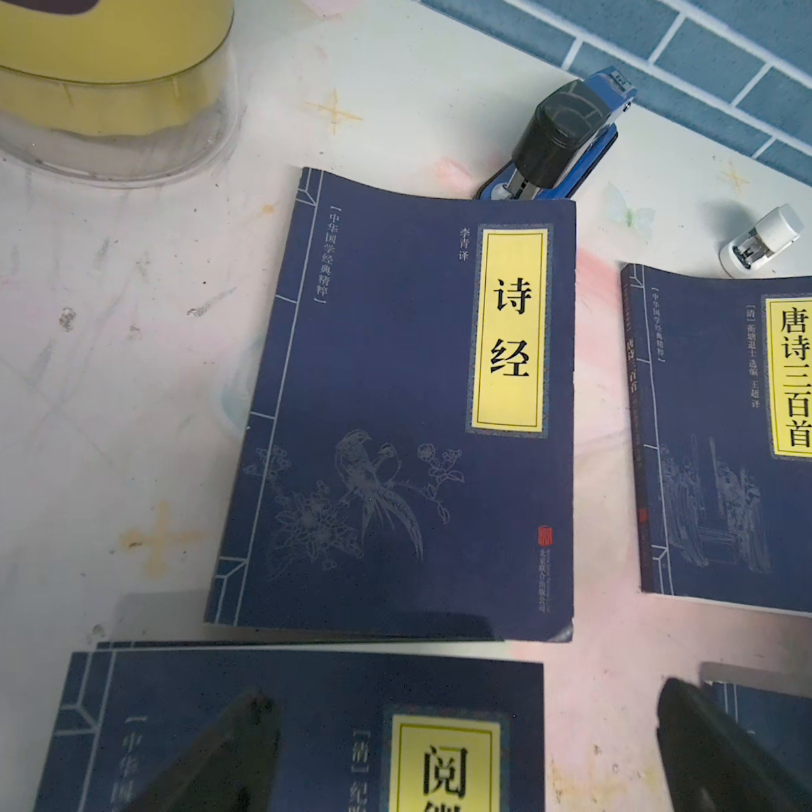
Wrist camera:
What is the two-direction offset between the gripper axis and the yellow cup seen at [64, 86], in centimetres? No need to be exact. Leave out the unit. Count right and up as positive. Answer: (-13, 11)
In the wrist view, how should the gripper be shifted to sit in line with the stapler seen at [565, 133], in centimetres? No need to be exact. Leave out the unit. Count right and up as positive. Answer: (4, 11)
how far in front of the tool tip is the stapler seen at [565, 133], along the approach
In centimetres, please. No need to be exact. Leave out the unit. Answer: 18
